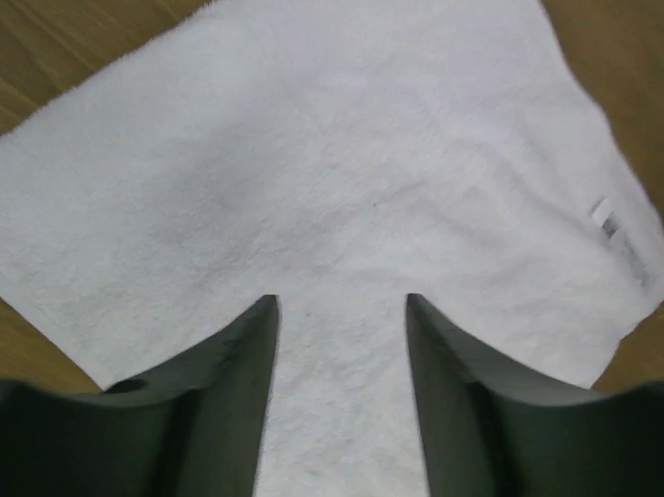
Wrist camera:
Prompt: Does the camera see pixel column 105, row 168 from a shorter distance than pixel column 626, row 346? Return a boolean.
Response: True

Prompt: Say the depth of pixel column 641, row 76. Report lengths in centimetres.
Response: 38.4 centimeters.

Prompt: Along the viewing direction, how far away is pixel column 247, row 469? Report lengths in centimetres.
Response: 10.1 centimeters.

